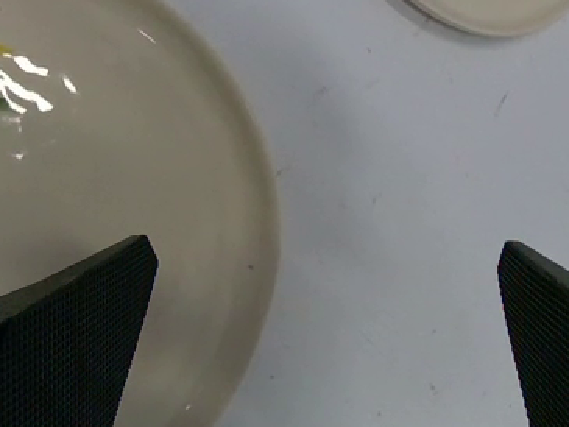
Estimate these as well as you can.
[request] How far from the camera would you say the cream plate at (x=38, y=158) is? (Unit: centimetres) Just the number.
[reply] 20.7
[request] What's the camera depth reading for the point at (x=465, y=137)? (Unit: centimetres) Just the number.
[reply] 29.6
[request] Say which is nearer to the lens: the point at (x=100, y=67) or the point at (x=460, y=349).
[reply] point at (x=100, y=67)
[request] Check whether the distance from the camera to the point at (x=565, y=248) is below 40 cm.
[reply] Yes
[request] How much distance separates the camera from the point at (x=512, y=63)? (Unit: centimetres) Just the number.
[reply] 30.4
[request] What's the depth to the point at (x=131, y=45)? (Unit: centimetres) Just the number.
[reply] 21.6
